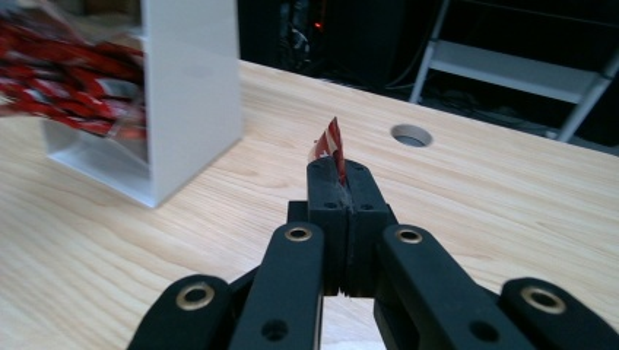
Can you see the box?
Yes.
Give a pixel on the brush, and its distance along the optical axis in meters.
No brush visible.
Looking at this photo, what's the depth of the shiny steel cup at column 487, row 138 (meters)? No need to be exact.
No shiny steel cup in this image.
